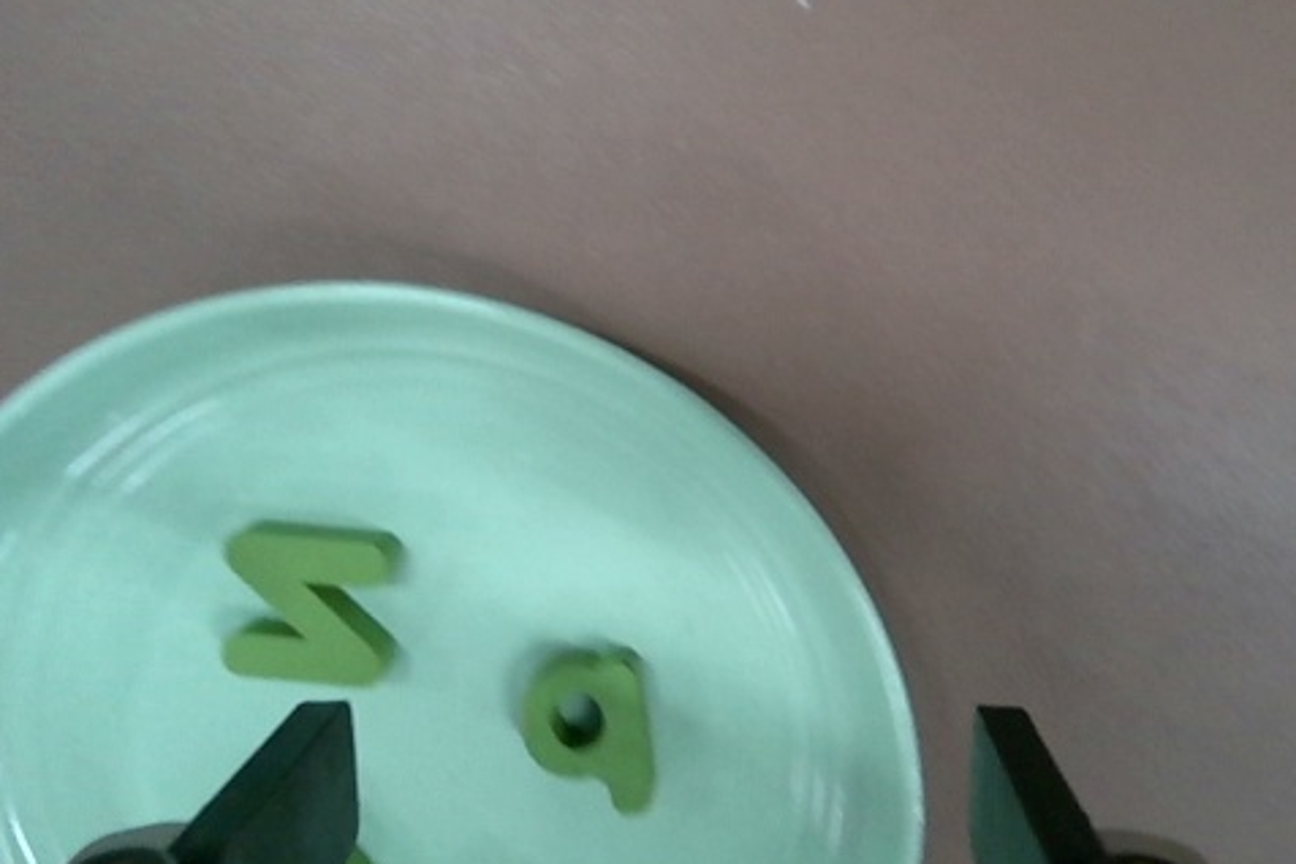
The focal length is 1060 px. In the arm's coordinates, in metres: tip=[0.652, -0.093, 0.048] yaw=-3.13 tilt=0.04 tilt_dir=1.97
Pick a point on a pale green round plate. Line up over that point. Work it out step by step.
Pale green round plate: at (47, 702)
Going straight down, the gripper lands at: (673, 650)
Error right in the image ≈ -0.126 m
Error up in the image ≈ -0.009 m
Image right, in the arm's axes = (cos(yaw), sin(yaw)) = (cos(-3.13), sin(-3.13)) = (-1.000, -0.012)
Image up, in the arm's axes = (-sin(yaw), cos(yaw)) = (0.012, -1.000)
Move = error right × image right + error up × image up = -0.126 × (-1.000, -0.012) + (-0.009) × (0.012, -1.000) = (0.126, 0.011) m
Target = tip + move = (0.652, -0.093) + (0.126, 0.011) = (0.778, -0.082) m
Length of the move = √(0.126² + 0.011²) = 0.126 m
Lined up to begin with (within 0.02 m)? 0.126 ≥ 0.02, so no
